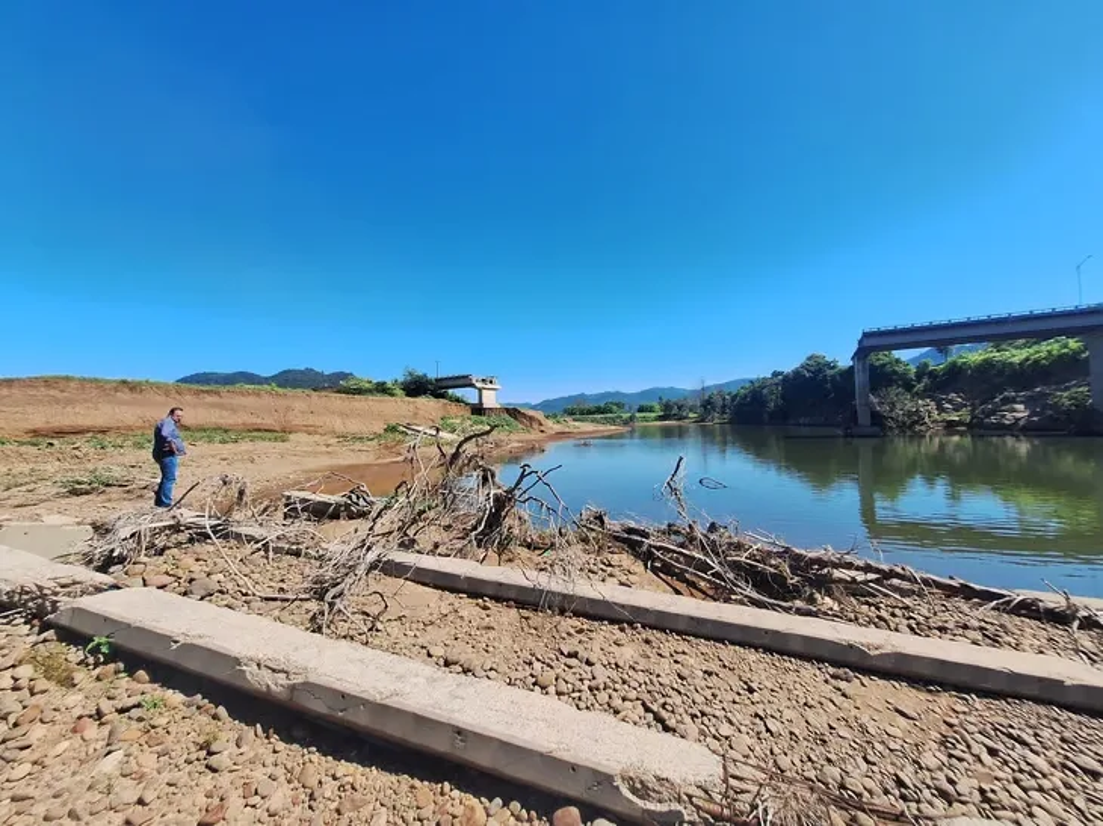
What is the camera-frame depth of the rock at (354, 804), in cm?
211.3
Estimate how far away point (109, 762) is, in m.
2.273
